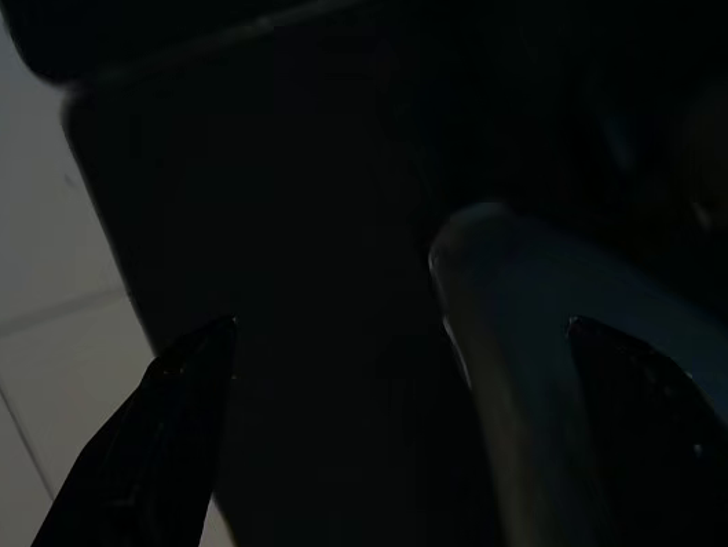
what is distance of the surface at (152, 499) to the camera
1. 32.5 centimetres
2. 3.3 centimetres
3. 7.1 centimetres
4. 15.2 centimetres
3. 7.1 centimetres
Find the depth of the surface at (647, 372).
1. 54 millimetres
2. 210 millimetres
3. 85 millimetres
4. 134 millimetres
3. 85 millimetres
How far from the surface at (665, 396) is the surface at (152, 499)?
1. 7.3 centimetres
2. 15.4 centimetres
1. 7.3 centimetres
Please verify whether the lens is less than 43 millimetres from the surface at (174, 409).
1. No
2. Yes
1. No
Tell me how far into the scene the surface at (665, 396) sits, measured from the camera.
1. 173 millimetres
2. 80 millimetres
2. 80 millimetres
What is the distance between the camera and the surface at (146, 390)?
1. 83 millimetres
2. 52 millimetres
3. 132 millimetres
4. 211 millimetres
1. 83 millimetres
